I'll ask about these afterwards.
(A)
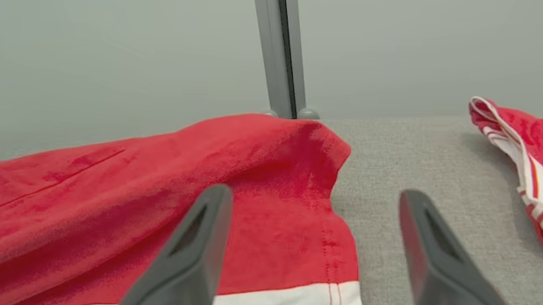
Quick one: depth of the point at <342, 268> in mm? 226
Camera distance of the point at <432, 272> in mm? 80
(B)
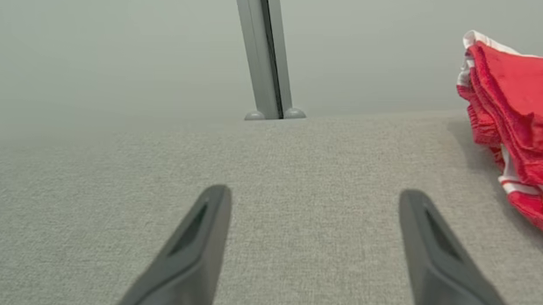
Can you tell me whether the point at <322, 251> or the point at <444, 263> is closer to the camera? point at <444, 263>
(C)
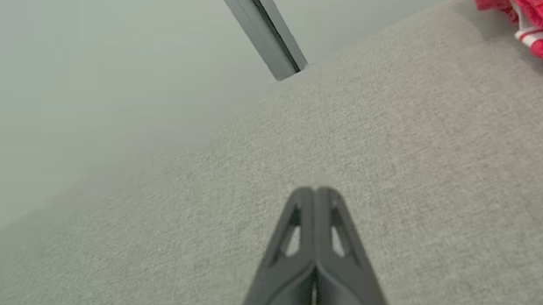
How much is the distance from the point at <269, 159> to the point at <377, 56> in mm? 135
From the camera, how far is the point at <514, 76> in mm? 245
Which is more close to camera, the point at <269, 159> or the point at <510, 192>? point at <510, 192>
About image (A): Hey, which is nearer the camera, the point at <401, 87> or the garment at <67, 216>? garment at <67, 216>
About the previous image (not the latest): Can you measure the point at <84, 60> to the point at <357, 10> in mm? 464
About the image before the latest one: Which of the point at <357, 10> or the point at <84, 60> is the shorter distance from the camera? point at <357, 10>
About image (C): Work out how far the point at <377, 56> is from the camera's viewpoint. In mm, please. 367
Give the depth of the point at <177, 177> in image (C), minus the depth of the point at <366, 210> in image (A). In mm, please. 86
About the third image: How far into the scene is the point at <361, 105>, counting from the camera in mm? 310
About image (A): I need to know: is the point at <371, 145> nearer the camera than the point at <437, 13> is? yes
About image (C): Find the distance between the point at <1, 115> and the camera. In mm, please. 839
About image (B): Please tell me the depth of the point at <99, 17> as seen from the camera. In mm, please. 731
